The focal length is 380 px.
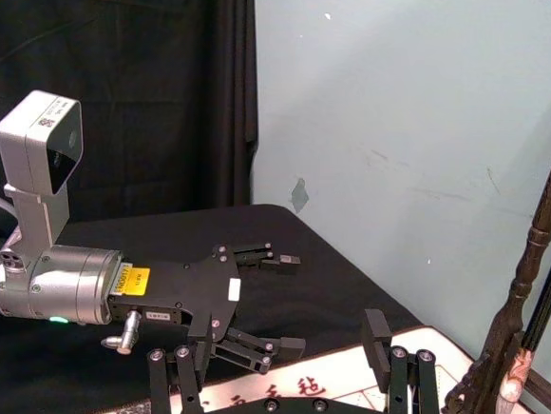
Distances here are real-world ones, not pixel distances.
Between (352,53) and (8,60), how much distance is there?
0.655m

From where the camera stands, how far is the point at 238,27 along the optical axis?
845 millimetres

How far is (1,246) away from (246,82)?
0.716 metres

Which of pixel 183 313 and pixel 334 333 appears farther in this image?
pixel 334 333

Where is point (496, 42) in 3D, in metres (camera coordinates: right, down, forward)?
(0.217, -0.162, 0.366)

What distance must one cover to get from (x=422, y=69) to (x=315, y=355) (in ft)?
1.174

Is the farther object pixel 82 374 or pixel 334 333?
pixel 334 333

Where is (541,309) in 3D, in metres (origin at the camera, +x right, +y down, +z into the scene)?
(0.165, 0.064, 0.234)

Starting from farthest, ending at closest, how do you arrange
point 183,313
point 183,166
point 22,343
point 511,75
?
point 183,166 > point 22,343 > point 511,75 > point 183,313

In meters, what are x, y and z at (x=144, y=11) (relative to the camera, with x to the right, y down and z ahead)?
(-0.283, -0.423, 0.798)

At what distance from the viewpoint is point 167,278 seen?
0.970 feet

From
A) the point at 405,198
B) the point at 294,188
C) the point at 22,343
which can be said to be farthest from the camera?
the point at 294,188

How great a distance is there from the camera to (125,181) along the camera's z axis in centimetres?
90.7

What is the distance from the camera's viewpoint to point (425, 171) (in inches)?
18.32

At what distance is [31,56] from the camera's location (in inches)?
28.59

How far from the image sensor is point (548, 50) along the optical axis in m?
0.327

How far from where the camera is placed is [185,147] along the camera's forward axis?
0.953 metres

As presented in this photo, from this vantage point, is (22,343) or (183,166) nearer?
(22,343)

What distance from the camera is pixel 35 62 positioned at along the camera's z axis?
732 mm

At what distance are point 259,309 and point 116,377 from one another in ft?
0.609

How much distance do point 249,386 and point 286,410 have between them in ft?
0.983

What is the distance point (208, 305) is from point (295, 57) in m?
0.581

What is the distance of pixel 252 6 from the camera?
856 millimetres
